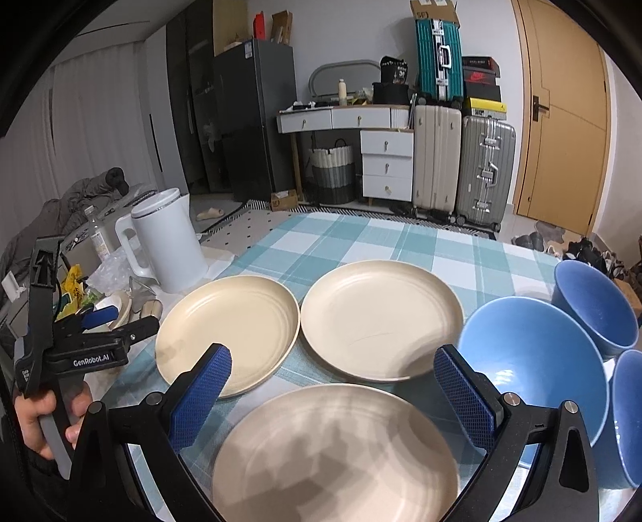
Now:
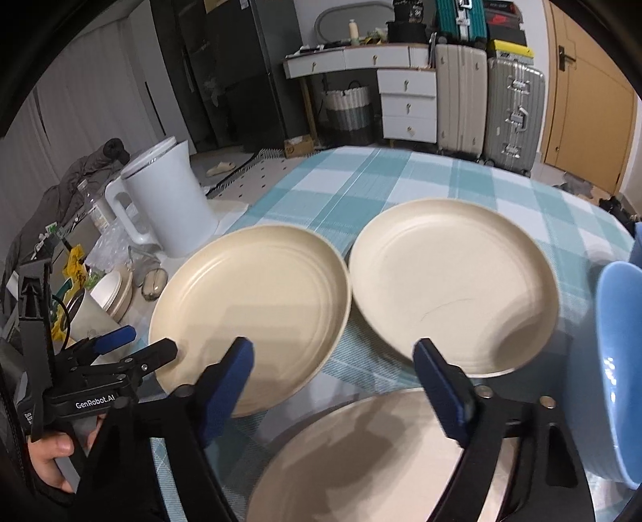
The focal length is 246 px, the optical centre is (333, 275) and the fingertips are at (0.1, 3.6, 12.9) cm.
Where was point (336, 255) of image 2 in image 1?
[294, 300]
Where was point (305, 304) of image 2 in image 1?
[271, 332]
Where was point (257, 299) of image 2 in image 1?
[238, 327]
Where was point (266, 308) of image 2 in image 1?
[244, 333]
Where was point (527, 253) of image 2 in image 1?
[446, 299]
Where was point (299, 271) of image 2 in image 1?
[268, 310]
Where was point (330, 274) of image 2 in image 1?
[289, 313]
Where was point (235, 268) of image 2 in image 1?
[221, 305]
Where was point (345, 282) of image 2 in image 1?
[297, 319]
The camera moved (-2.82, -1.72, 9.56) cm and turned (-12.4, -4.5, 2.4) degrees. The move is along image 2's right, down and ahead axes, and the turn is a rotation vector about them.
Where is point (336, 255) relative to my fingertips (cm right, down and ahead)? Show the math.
Same point in image 1: (294, 300)
Lens distortion: too large to triangulate
Estimated depth ≈ 21.3 cm
Right of the camera = (x − centre x) × depth ÷ focal length = (336 − 333) × 21.3 ÷ 246 = 0.3 cm
Down from the camera = (y − centre y) × depth ÷ focal length = (255 − 275) × 21.3 ÷ 246 = -1.7 cm
From the fingertips = (right, down, depth) − fingertips = (0.3, -1.7, 21.3) − (0.1, 3.6, 12.9) = (0.2, -5.3, 8.4) cm
Would the fingertips close on that exact spot? no
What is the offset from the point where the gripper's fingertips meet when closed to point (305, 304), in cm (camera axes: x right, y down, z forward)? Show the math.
Same point in image 1: (271, 332)
Lens distortion: too large to triangulate
Estimated depth ≈ 19.8 cm
Right of the camera = (x − centre x) × depth ÷ focal length = (305 − 333) × 19.8 ÷ 246 = -2.3 cm
Down from the camera = (y − centre y) × depth ÷ focal length = (304 − 275) × 19.8 ÷ 246 = 2.3 cm
From the fingertips = (right, down, depth) − fingertips = (-2.3, 2.3, 19.8) − (0.1, 3.6, 12.9) = (-2.4, -1.3, 6.9) cm
Would the fingertips close on that exact spot? no
